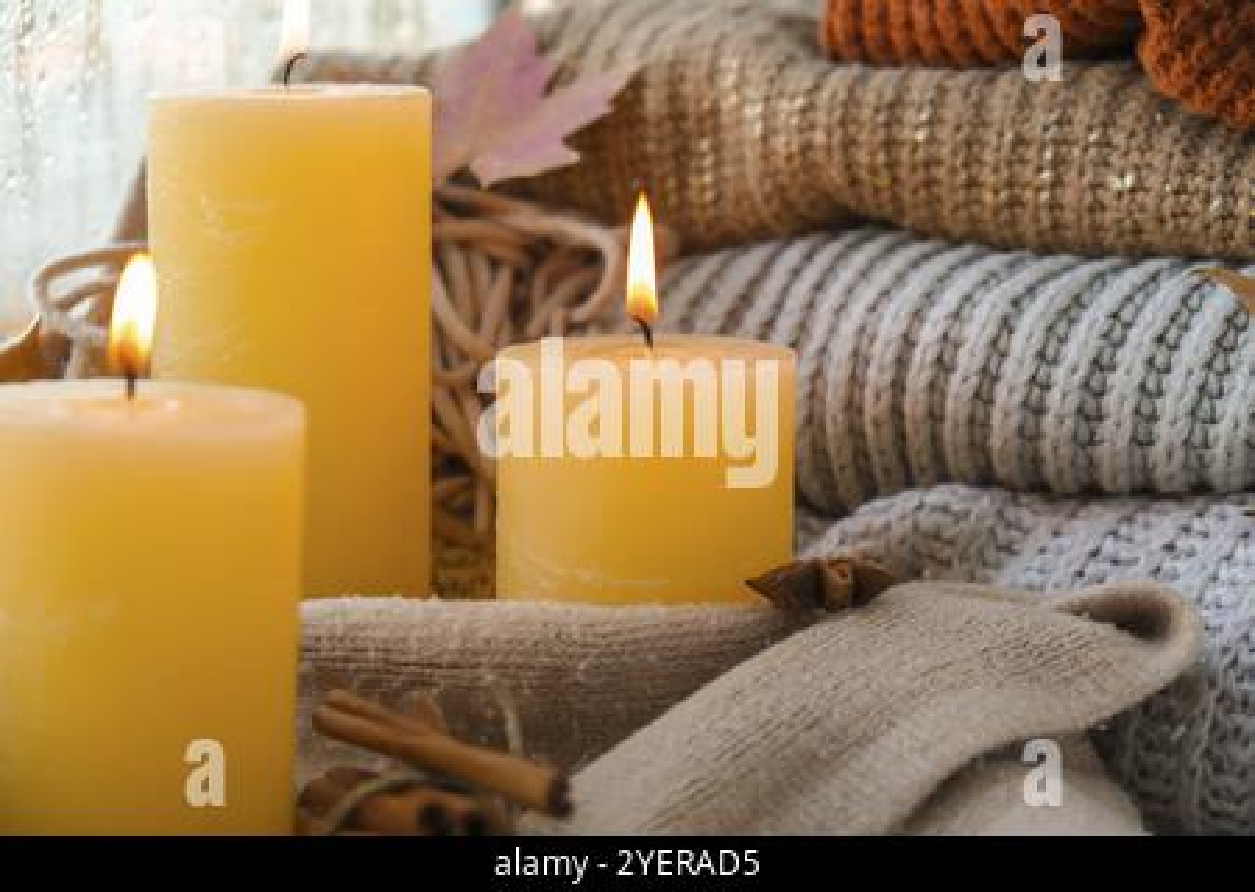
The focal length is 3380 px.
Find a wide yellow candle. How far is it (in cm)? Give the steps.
Position in the image: (310, 299)
Opposite edges: (255, 93), (389, 589)
Apparent span = √((389 − 255)² + (589 − 93)²) = 514 px
Actual span ≈ 13.8 cm
Distance from the camera = focal length × actual span / apparent span = 3380 × 13.8 / 514 = 90.7 cm
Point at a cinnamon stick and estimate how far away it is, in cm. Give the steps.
Position in the image: (444, 754)
Opposite edges: (316, 712), (567, 798)
Apparent span = √((567 − 316)² + (798 − 712)²) = 265 px
Actual span ≈ 6.0 cm
Distance from the camera = focal length × actual span / apparent span = 3380 × 6.0 / 265 = 76.5 cm
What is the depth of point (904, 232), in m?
1.047
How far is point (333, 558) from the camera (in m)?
0.921
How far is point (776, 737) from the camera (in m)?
0.800
